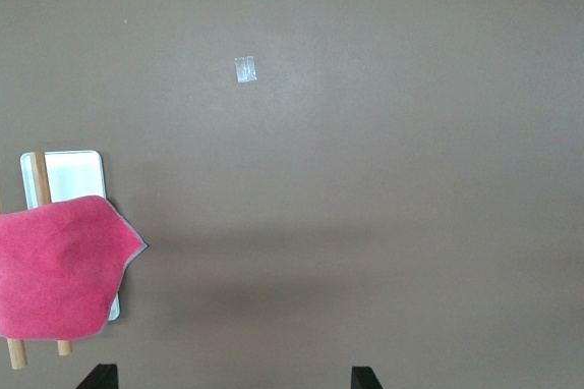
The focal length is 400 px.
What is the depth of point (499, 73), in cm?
50.3
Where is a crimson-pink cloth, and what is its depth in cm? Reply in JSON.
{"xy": [56, 258], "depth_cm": 44.0}
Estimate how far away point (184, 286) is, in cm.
55.7
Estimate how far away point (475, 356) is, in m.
0.576
